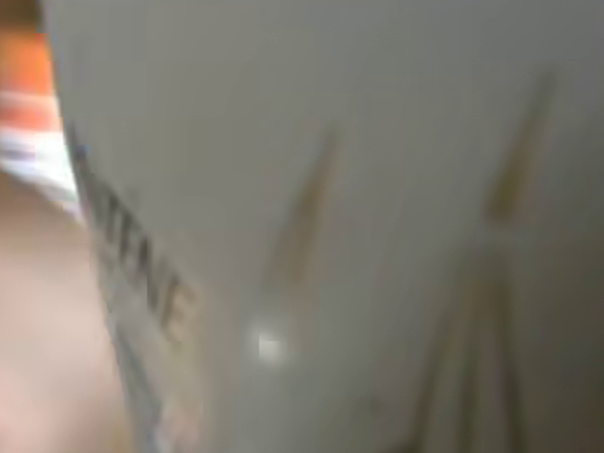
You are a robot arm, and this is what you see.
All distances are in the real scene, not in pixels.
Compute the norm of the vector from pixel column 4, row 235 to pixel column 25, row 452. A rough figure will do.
19 centimeters.
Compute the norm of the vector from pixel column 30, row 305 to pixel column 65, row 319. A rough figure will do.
4 centimeters.
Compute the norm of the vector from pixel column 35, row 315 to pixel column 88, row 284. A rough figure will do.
8 centimeters.
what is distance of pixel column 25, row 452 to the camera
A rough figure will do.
45 centimeters.
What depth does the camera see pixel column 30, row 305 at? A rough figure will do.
38 centimeters.
